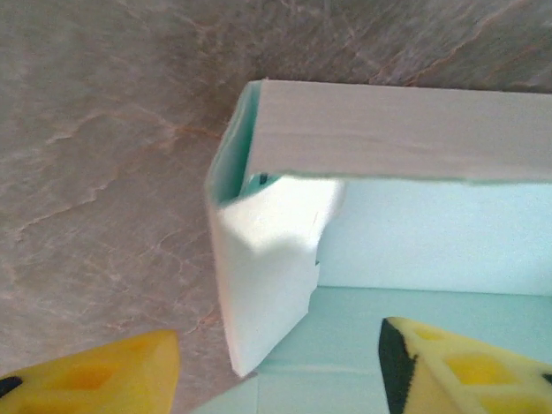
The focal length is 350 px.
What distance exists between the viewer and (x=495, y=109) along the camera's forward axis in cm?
8.4

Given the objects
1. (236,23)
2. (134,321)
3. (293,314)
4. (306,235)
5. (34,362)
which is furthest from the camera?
(34,362)

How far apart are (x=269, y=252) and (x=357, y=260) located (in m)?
0.07

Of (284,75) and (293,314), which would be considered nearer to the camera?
(284,75)

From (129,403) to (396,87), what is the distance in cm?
9.5

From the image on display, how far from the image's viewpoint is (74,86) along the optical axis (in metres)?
0.10

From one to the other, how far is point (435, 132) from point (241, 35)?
0.05m

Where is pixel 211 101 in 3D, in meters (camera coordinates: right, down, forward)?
(-0.018, -0.030, 0.097)

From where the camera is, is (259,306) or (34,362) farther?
(34,362)

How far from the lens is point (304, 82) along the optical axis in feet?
0.30

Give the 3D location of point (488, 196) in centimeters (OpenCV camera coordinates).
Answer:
(7.2, -0.4, 11.8)

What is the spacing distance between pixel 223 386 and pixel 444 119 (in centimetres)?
27.8

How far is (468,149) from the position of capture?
7.0cm

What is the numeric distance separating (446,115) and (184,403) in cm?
34.9

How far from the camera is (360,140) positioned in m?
0.07

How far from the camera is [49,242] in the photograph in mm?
148

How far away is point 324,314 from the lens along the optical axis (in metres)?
0.15

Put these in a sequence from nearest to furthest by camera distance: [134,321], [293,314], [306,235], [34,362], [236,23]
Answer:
[236,23], [306,235], [293,314], [134,321], [34,362]

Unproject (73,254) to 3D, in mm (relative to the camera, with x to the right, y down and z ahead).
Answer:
(-91, 21, 154)

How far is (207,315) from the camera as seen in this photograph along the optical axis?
193 mm

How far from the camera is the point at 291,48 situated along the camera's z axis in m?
0.09

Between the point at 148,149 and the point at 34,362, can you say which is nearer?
the point at 148,149
